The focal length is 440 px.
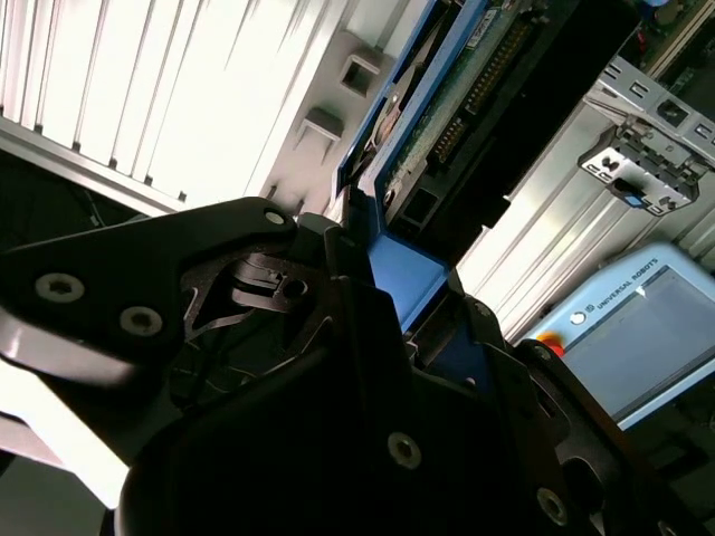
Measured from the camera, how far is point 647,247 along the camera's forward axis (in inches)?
18.74

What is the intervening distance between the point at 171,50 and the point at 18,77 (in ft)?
0.53

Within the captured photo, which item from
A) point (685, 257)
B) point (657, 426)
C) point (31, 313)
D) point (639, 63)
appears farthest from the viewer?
point (657, 426)

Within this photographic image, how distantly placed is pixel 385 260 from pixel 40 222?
1.68 meters

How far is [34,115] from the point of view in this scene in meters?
0.45

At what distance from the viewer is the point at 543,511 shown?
0.07m

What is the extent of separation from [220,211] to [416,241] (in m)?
0.06

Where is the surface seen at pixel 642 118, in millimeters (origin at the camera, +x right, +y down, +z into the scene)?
(208, -107, 317)

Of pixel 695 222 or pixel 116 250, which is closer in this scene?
pixel 116 250

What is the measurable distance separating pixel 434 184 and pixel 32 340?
102 mm

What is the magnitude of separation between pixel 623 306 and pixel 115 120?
1.963ft

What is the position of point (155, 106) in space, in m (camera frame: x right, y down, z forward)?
(-0.204, -0.162, 0.446)

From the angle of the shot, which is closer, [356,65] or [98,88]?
[356,65]

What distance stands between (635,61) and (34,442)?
0.49 m

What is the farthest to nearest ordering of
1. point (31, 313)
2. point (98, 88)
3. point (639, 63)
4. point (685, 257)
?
point (685, 257)
point (98, 88)
point (639, 63)
point (31, 313)

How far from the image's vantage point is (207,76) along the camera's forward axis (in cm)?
43.0

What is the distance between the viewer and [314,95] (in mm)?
433

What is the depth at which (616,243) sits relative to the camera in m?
0.51

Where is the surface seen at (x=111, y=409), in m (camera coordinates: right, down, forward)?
(-0.037, 0.021, 0.066)

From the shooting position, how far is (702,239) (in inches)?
19.69

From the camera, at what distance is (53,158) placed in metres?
0.47

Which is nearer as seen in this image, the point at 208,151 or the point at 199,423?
the point at 199,423

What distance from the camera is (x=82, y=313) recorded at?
0.07 m
